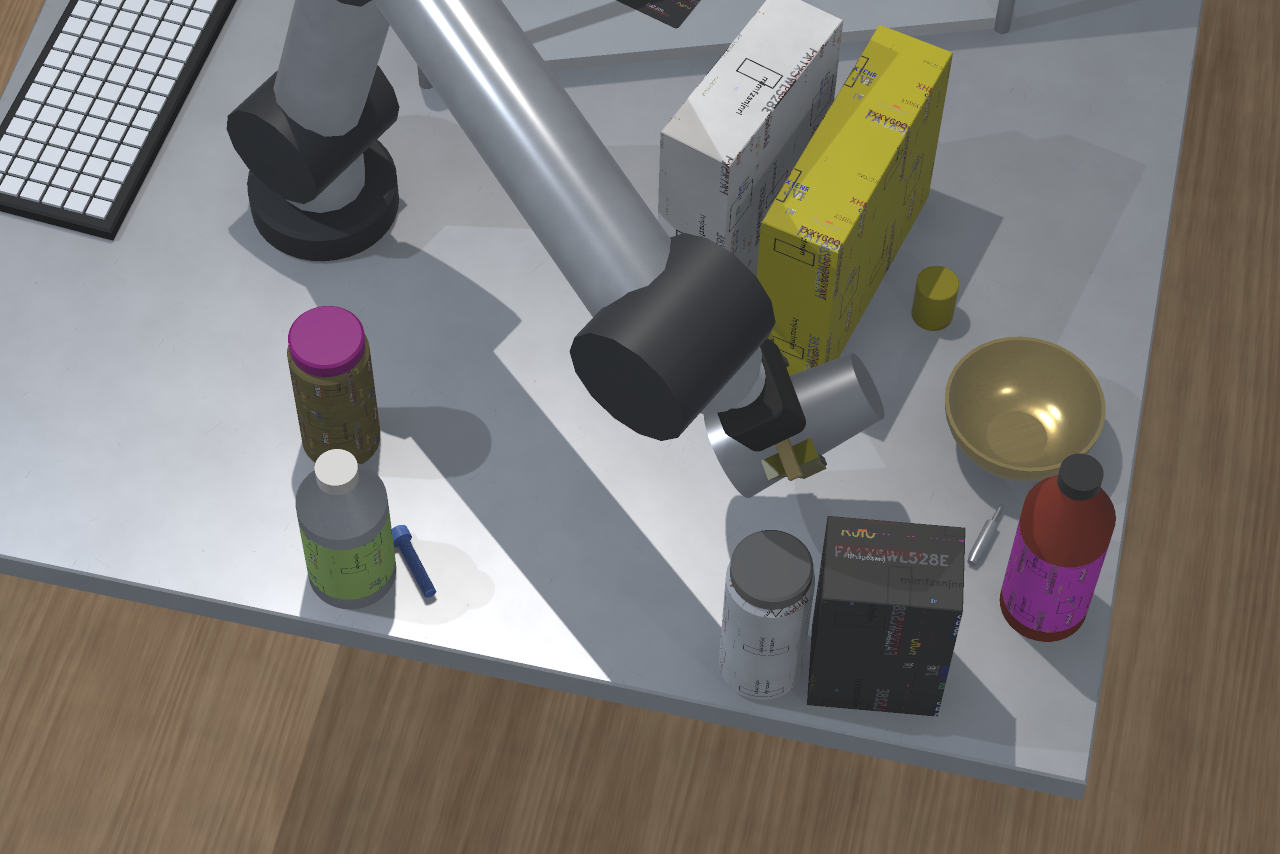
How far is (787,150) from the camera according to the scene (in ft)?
6.592

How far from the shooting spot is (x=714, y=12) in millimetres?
2262

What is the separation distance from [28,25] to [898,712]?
1956 mm

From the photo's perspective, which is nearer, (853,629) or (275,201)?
(853,629)

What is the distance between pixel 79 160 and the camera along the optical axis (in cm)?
216.4

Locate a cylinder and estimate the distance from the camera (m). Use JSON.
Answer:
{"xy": [935, 298], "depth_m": 2.069}

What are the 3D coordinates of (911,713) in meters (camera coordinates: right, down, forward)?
(0.196, 0.206, 1.921)

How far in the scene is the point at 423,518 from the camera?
2006 millimetres

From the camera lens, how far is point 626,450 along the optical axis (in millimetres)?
2041

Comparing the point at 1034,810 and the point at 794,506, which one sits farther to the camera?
the point at 1034,810

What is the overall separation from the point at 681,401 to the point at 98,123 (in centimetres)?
73.9

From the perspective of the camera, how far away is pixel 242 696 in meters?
2.936

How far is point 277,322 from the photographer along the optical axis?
82.72 inches

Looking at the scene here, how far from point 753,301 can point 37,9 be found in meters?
2.022

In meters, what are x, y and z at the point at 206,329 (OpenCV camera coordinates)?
(-0.341, -0.077, 2.097)

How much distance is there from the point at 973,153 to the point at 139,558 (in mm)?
756

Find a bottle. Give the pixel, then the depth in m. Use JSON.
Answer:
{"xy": [1058, 551], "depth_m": 1.849}

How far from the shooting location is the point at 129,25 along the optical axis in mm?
2242

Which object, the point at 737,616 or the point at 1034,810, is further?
the point at 1034,810
